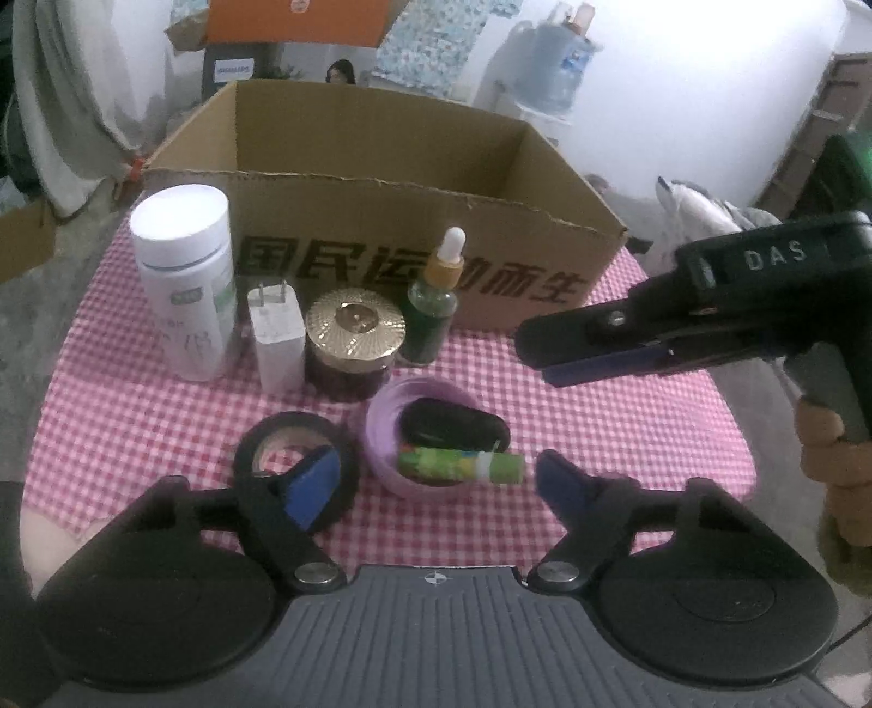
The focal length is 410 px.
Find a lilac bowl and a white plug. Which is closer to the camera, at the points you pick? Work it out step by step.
Lilac bowl: pixel (386, 436), depth ≈ 22.0 cm
White plug: pixel (276, 340), depth ≈ 19.8 cm
Compare the depths: 19.8 < 22.0
Closer to the camera: white plug
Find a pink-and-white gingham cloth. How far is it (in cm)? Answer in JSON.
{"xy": [599, 414], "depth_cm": 28.8}
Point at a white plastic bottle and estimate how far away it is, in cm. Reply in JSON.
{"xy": [182, 272], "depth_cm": 15.7}
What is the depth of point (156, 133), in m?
1.00
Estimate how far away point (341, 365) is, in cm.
21.4
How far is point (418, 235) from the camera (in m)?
0.23
